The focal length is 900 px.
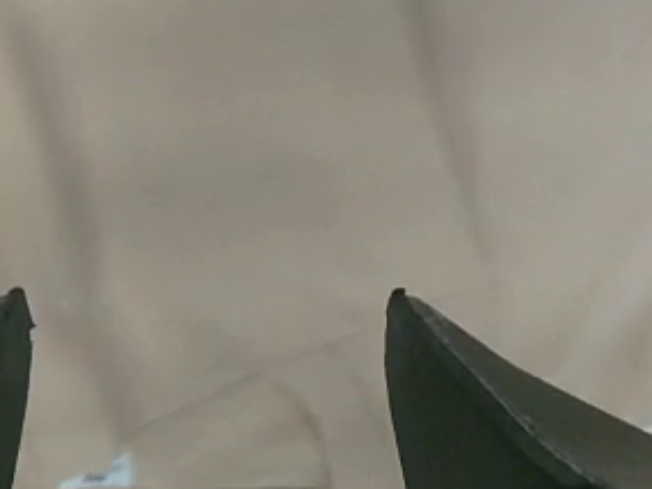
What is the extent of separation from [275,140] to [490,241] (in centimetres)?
8.2

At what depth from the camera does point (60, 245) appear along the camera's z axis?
0.811ft

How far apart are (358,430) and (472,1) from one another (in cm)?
15.1

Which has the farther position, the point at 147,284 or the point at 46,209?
the point at 147,284

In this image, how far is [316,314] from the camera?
28.6 cm

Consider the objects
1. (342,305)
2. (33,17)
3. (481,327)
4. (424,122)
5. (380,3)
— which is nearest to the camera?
(33,17)

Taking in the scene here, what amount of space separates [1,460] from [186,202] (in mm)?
132

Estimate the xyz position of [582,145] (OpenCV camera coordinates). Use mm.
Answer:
(77, -31, 282)

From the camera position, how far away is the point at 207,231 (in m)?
0.258

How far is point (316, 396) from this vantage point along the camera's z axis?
30.3 cm

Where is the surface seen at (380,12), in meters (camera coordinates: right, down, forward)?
(0.014, -0.062, 0.239)

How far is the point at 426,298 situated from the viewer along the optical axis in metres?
0.294

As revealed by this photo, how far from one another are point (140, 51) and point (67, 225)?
55 millimetres

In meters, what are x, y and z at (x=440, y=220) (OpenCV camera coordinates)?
(0.034, -0.008, 0.279)

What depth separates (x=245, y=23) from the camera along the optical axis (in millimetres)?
228

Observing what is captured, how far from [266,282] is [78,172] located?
68mm

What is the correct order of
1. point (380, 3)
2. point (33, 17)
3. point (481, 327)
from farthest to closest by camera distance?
point (481, 327)
point (380, 3)
point (33, 17)

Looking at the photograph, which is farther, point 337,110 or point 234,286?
point 234,286

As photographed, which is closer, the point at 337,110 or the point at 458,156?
the point at 337,110

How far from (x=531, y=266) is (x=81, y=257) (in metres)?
0.145

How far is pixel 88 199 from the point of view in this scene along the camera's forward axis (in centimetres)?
24.2

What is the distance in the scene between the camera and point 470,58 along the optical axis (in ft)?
0.835

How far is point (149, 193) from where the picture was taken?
24.6 centimetres
